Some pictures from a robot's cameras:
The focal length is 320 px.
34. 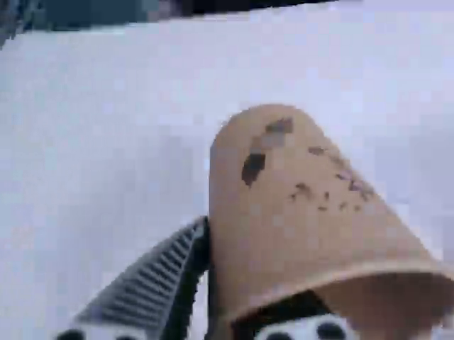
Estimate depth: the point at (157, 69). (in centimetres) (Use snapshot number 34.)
37.0
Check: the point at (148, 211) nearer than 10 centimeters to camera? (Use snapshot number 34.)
Nope.
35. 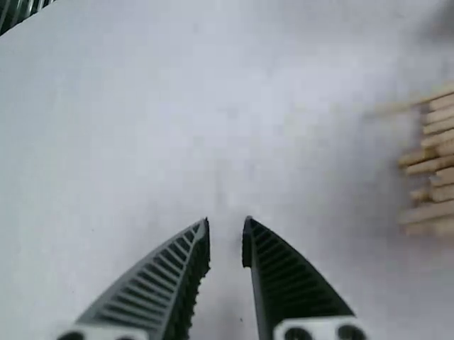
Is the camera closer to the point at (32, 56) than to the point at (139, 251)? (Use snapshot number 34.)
Nope.
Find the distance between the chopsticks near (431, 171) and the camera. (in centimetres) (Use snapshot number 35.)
13.8
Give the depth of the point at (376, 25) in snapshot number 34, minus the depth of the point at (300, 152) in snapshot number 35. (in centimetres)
14.0
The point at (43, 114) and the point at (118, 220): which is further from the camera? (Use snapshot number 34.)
point at (43, 114)
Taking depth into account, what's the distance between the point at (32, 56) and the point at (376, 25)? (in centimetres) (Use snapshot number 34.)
42.9
